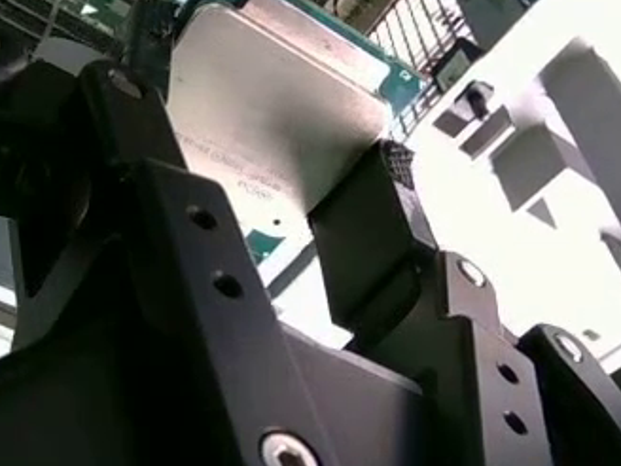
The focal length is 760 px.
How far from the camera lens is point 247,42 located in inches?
5.75

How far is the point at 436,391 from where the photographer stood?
105 mm

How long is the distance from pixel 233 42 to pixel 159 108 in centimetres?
3.7

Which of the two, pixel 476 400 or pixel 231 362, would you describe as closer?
pixel 231 362

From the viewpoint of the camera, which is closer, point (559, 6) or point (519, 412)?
point (519, 412)

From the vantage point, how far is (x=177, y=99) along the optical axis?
0.147m

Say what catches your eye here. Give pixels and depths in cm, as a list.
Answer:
- cpu (290, 86): 15.1 cm

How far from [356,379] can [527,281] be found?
1.475 feet

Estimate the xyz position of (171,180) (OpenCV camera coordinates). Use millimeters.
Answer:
(-17, -6, 93)

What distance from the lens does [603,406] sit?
0.120 meters

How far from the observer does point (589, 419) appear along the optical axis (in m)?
0.120

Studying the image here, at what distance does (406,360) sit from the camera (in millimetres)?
117

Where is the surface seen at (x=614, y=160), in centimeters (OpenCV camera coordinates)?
(13.7, -3.3, 36.4)

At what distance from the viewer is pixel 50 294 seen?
0.103 meters

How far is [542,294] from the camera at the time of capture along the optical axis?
0.535m

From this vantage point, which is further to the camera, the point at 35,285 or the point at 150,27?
the point at 150,27

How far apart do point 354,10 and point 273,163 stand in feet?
0.716
